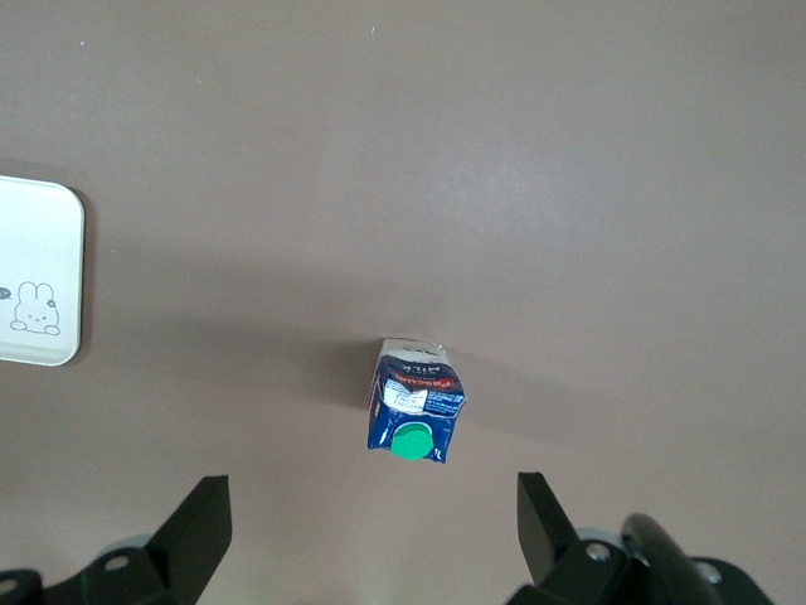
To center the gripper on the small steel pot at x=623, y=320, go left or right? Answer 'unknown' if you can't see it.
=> unknown
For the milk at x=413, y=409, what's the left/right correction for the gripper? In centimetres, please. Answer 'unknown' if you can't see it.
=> 1.9 cm right
